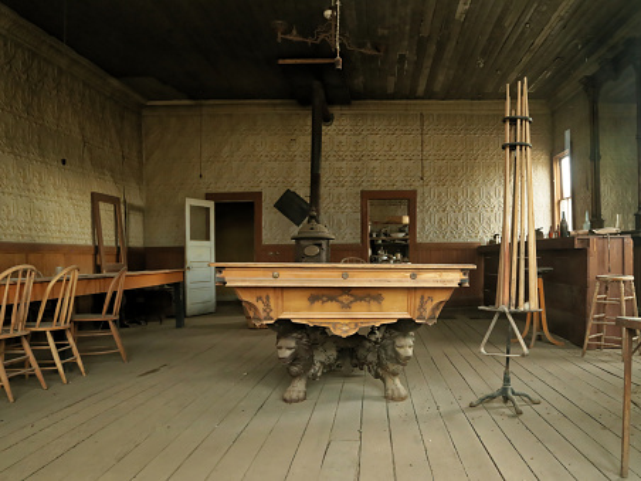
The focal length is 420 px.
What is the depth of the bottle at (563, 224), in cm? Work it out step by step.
Edges: (563, 211), (563, 237)
Physical size ~ 33.3 cm
Size in the image = 237 - 211 = 26 px
Distance from the camera = focal length * physical size / size in the image = 420 * 33.3 / 26 = 537.9 cm
